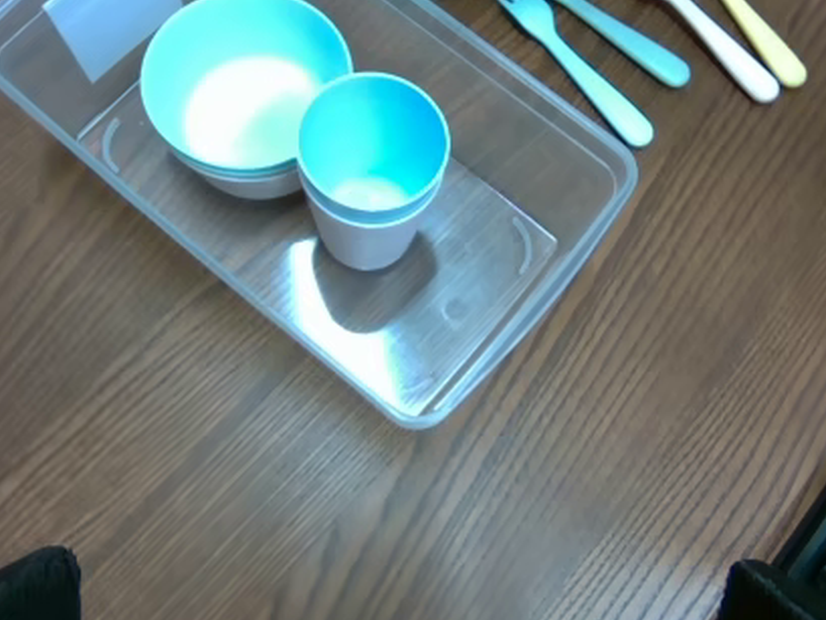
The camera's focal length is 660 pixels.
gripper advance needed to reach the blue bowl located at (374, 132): 305 mm.
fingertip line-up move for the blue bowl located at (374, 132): Left: 15 mm, then up: 21 mm.
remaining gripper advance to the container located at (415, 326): 303 mm.
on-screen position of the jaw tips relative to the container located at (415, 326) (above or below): Below.
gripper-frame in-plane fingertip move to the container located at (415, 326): Right: 8 mm, then down: 95 mm.
